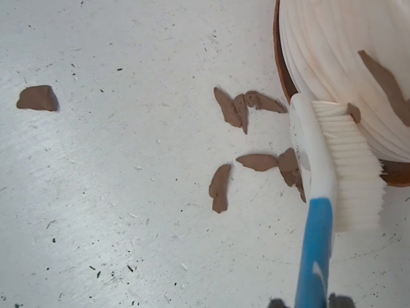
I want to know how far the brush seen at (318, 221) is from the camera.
The brush seen at (318, 221) sits about 10.0cm away.
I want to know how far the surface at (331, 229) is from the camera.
The surface at (331, 229) sits about 9.9cm away.
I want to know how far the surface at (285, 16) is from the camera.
The surface at (285, 16) sits about 15.4cm away.
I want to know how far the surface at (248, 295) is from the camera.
The surface at (248, 295) sits about 26.2cm away.
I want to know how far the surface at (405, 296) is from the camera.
The surface at (405, 296) sits about 26.5cm away.
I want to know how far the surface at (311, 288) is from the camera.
The surface at (311, 288) sits about 8.5cm away.
